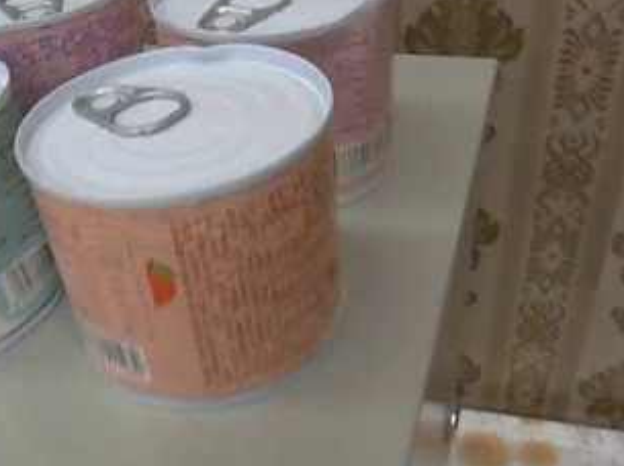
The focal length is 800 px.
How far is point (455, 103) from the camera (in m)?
0.301
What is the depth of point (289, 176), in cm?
17.0
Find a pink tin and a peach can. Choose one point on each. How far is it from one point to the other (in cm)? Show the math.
Pink tin: pixel (52, 11), depth: about 25.0 cm
Peach can: pixel (179, 166), depth: about 17.0 cm
Offset in the image plane: about 8.1 cm
Depth offset = 25.0 - 17.0 = 8.0 cm
Distance = sqrt(offset in the image plane^2 + depth offset^2) = sqrt(8.1^2 + 8.0^2) = 11.4 cm
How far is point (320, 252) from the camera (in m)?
0.190
